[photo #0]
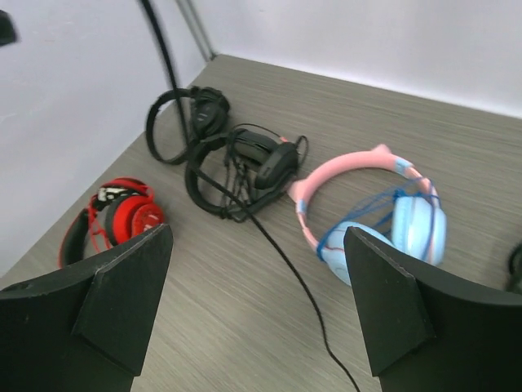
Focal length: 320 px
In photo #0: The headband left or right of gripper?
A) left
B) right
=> B
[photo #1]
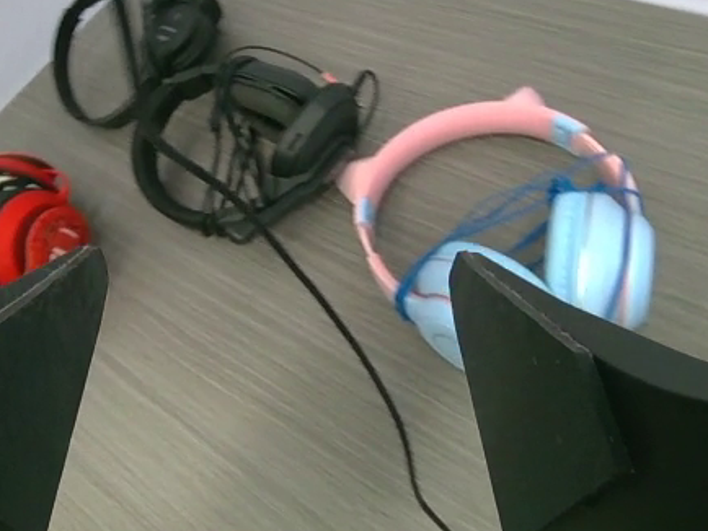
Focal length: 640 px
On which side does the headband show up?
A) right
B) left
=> A
